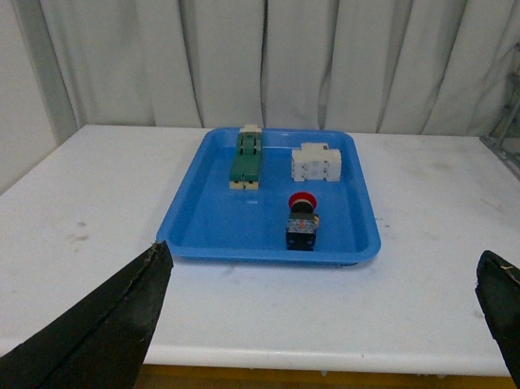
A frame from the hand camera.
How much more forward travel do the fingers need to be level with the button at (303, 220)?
Along where the gripper points, the separation between its tips and the button at (303, 220) is 292mm.

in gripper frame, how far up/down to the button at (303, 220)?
The up/down offset of the button at (303, 220) from the tool axis, in the tool frame, is 219mm down.

